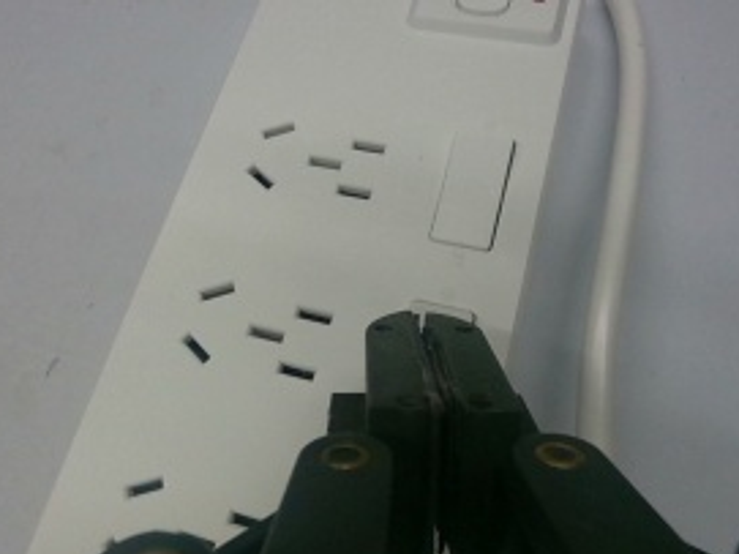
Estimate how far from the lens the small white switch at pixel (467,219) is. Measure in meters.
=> Approx. 0.132 m
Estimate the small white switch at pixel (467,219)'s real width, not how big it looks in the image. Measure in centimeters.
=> Approx. 1.4 cm
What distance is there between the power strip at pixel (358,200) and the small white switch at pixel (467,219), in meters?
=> Approx. 0.025 m
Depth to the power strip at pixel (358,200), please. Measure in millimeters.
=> Approx. 137 mm
